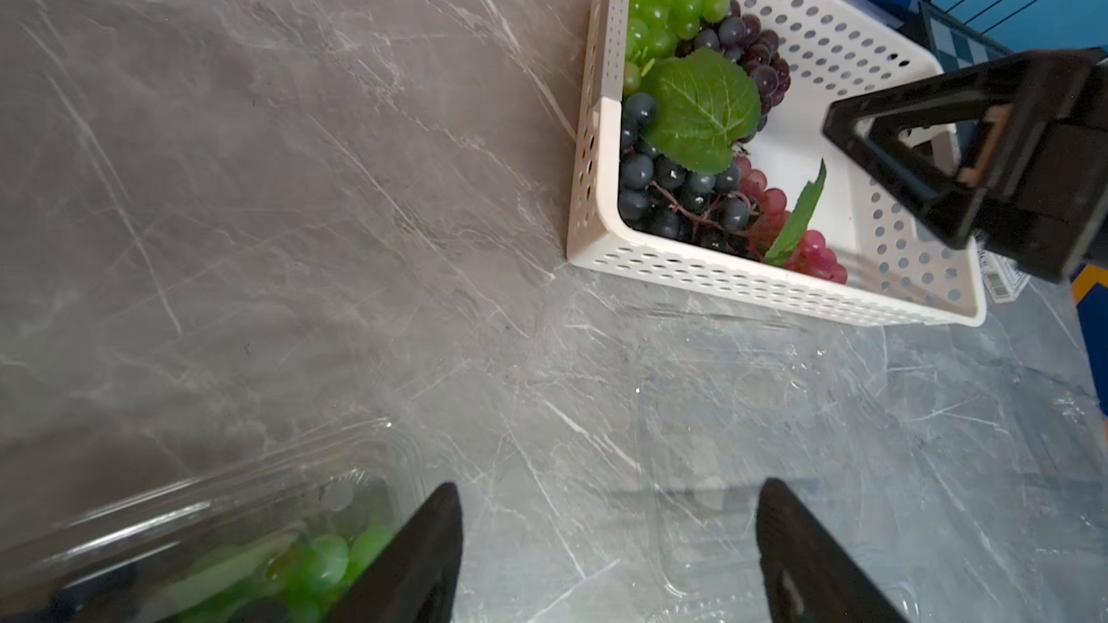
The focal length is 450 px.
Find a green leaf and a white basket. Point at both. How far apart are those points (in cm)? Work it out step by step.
Green leaf: pixel (702, 89), depth ≈ 26.6 cm
White basket: pixel (912, 282), depth ≈ 34.9 cm
Gap in the image plane ≈ 21.2 cm
Depth gap = 34.9 - 26.6 = 8.3 cm
Straight-line distance = sqrt(gap in the image plane^2 + depth gap^2) = sqrt(21.2^2 + 8.3^2) = 22.8 cm
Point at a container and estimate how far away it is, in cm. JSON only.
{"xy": [187, 540], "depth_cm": 17.7}
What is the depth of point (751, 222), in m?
0.278
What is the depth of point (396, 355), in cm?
22.4
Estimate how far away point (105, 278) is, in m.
0.185
